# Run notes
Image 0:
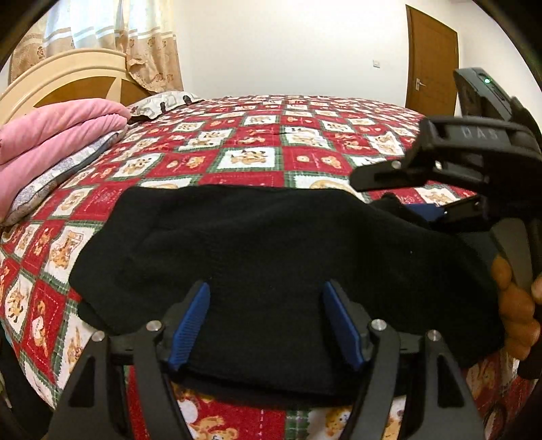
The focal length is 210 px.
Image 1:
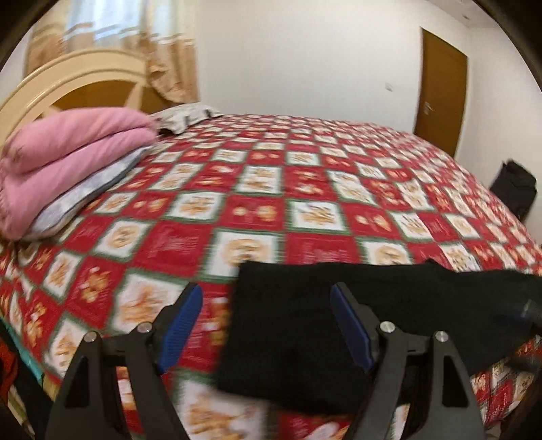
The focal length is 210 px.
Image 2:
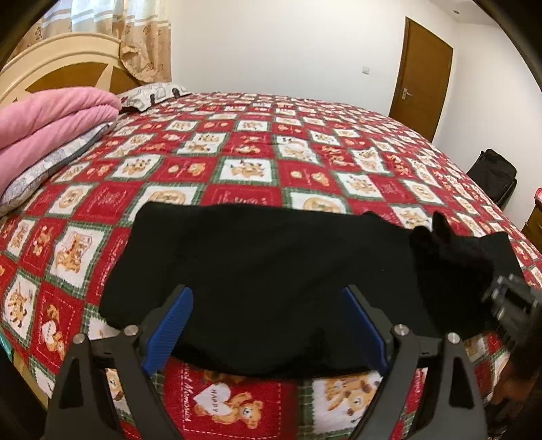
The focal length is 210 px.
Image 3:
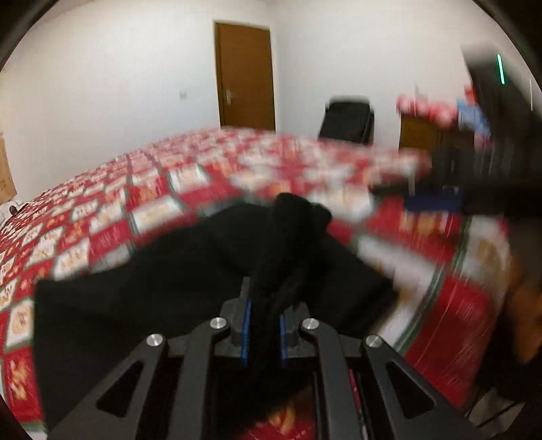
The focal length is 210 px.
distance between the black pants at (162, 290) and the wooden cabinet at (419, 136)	63.2 in
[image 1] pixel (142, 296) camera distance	7.5 in
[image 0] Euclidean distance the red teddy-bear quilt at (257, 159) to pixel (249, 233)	6.7 in
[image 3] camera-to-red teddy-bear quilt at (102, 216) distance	13.2 in
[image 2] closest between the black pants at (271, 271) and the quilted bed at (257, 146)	the black pants
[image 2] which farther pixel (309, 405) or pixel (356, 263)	pixel (356, 263)
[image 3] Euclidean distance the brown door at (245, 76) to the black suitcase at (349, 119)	57.3 in
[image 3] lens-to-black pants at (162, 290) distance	5.7 in
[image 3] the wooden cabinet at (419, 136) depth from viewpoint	40.2 in
